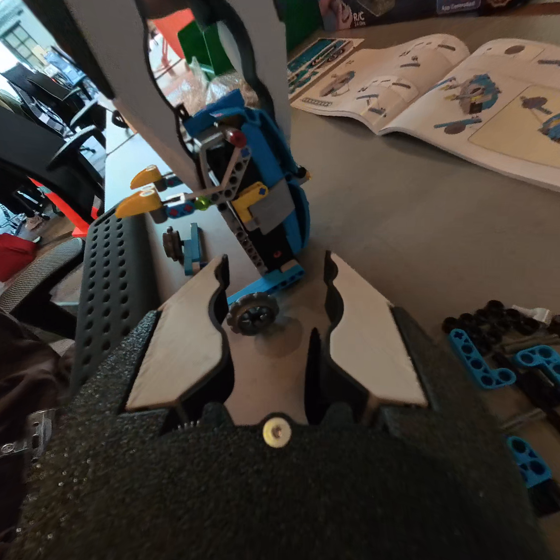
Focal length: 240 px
Give the depth of the dark grey gear @ (252, 316) relative to the camera.
A. 275 millimetres
B. 177 millimetres
-> B. 177 millimetres
Depth reading at the spot at (56, 332)?
A. 494 millimetres
B. 258 millimetres
-> A. 494 millimetres
Between the dark grey gear @ (252, 316) and the spot at (143, 85), how far is it?
A. 140 millimetres
B. 210 millimetres
C. 94 millimetres
-> A. 140 millimetres
Say how far the spot at (505, 15) is from the spot at (358, 503).
A. 72 millimetres
B. 135 millimetres
C. 252 millimetres
D. 471 millimetres
-> D. 471 millimetres
